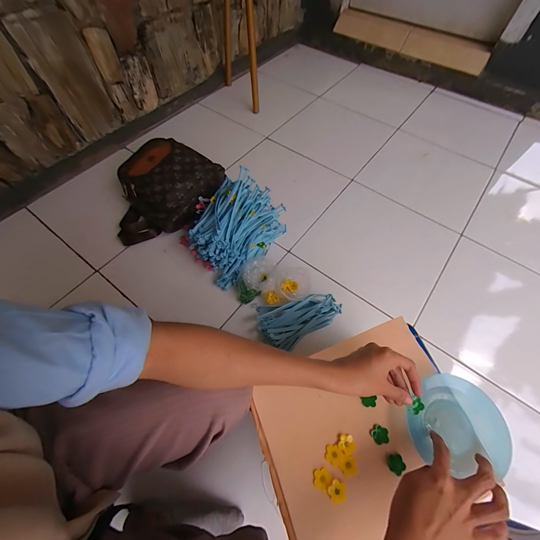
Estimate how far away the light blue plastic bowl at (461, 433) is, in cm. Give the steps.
Opposite edges: (458, 377), (458, 479)
Physical size ≈ 14.0 cm
Size in the image = 479 - 377 = 102 px
Focal length ≈ 270 px
Distance = focal length × physical size / size in the image = 270 × 14.0 / 102 = 37.1 cm
